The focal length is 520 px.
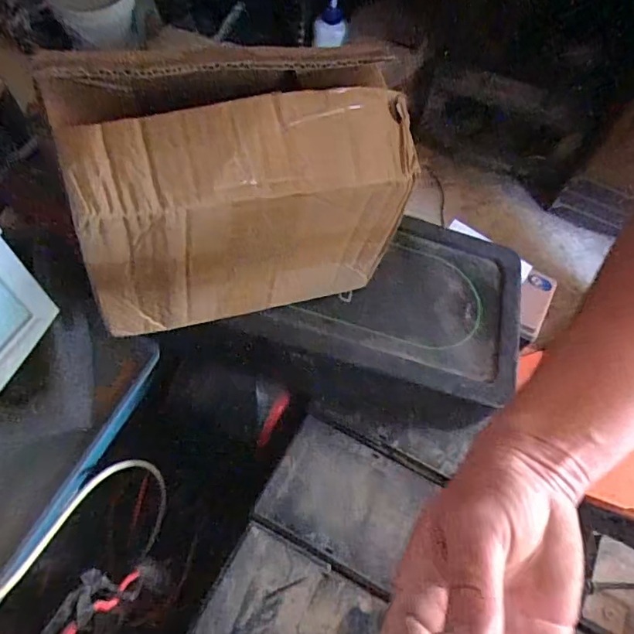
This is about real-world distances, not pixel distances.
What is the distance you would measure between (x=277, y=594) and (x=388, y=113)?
1.188ft

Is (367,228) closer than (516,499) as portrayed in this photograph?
No

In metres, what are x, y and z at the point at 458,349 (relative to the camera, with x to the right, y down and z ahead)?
(0.114, 0.026, 0.422)

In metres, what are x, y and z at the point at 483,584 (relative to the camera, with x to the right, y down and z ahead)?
(0.065, 0.104, 0.204)

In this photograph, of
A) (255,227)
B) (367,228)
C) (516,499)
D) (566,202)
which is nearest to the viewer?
(516,499)

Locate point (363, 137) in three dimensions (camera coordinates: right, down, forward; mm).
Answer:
(26, -102, 296)

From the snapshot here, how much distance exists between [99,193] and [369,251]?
0.19 metres

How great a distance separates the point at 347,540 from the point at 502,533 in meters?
0.25

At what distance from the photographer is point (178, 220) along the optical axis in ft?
0.89

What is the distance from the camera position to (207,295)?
36.2cm

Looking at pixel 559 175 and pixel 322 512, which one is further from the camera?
pixel 559 175

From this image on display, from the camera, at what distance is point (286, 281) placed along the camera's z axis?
1.256 feet

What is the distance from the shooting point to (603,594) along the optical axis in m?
0.43

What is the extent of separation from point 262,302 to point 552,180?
82.8 cm

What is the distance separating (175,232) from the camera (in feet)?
0.93

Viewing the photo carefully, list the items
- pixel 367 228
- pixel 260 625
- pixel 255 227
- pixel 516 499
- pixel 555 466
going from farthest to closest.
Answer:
pixel 260 625 → pixel 367 228 → pixel 255 227 → pixel 555 466 → pixel 516 499

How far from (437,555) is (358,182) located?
0.20 metres

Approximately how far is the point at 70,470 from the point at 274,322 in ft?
0.59

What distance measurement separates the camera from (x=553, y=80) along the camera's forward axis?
2.837ft

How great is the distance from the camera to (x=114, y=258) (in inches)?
11.64

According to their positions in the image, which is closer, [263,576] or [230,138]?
[230,138]

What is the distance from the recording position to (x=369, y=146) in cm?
29.8

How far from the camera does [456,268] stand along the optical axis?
463 mm
